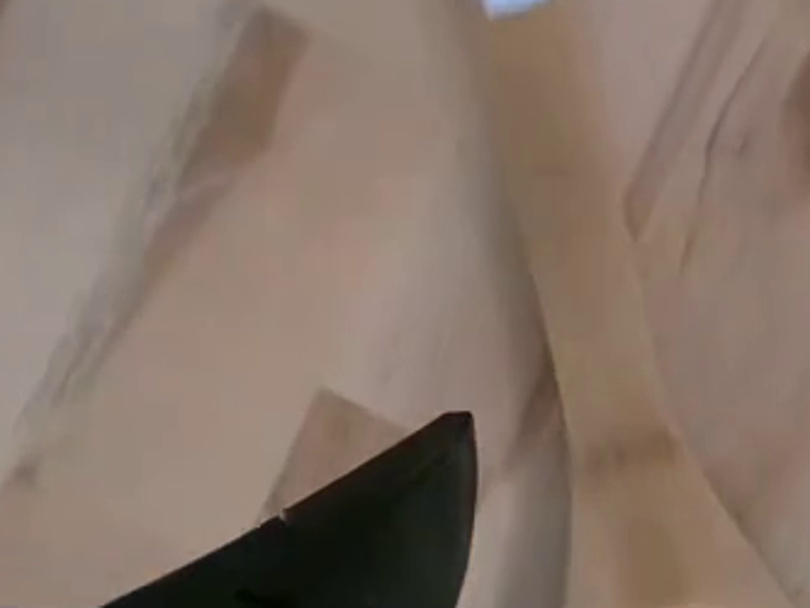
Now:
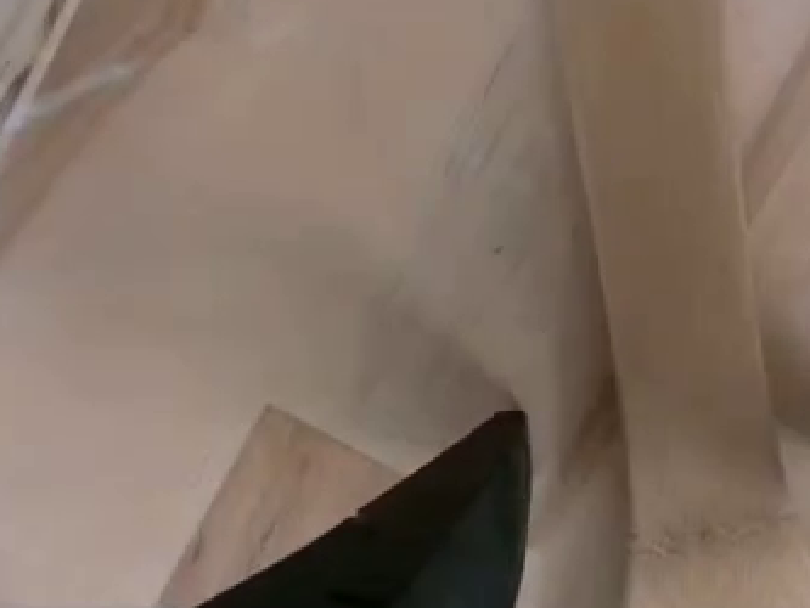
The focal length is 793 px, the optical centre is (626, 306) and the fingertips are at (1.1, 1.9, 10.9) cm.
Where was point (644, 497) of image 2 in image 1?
[576, 436]
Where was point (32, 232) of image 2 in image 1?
[167, 281]
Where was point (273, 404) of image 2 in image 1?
[324, 387]
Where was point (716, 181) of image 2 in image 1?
[609, 211]
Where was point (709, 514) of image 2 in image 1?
[622, 443]
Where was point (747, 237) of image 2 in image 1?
[635, 249]
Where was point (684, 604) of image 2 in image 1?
[609, 508]
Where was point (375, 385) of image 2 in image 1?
[392, 371]
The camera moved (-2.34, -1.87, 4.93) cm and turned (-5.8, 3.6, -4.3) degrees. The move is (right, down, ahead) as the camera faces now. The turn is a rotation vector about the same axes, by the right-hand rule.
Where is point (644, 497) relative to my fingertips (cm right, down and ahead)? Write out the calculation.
In image 1: (576, 436)
Lens distortion: small
With the camera's turn undone = (576, 436) rotated by (5.8, -3.6, 4.3) degrees = (520, 349)
Parallax in y = 349 - 497 = -148 px
Pixels from centre = 349 - 306 = 43 px
Depth = (focal length · move down - pixels from centre · move ahead) / parallax = (793 · (-1.87) - 43 · 4.93) / (-148) = (-1482.91 - 211.99) / (-148) = -1694.9 / (-148) = 11.5 cm
Right of the camera = (x - centre x) · depth / focal length = (644 - 626) · 11.5 / 793 = 0.3 cm
Down from the camera = (y - centre y) · depth / focal length = (497 - 306) · 11.5 / 793 = 2.8 cm
Offset = (right, down, depth) - fingertips = (0.3, 2.8, 11.5) - (1.1, 1.9, 10.9) = (-0.8, 0.9, 0.6) cm
Between the fingers? maybe
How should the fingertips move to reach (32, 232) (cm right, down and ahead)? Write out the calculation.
In image 1: (167, 281)
Lens distortion: small
With the camera's turn undone = (167, 281) rotated by (5.8, -3.6, 4.3) degrees = (99, 159)
Parallax in y = 159 - 232 = -73 px
Pixels from centre = 159 - 306 = -147 px
Depth = (focal length · move down - pixels from centre · move ahead) / parallax = (793 · (-1.87) - (-147) · 4.93) / (-73) = (-1482.91 - (-724.71)) / (-73) = -758.2 / (-73) = 10.4 cm
Right of the camera = (x - centre x) · depth / focal length = (32 - 626) · 10.4 / 793 = -7.8 cm
Down from the camera = (y - centre y) · depth / focal length = (232 - 306) · 10.4 / 793 = -1.0 cm
Offset = (right, down, depth) - fingertips = (-7.8, -1.0, 10.4) - (1.1, 1.9, 10.9) = (-8.9, -2.9, -0.5) cm
Between the fingers? no
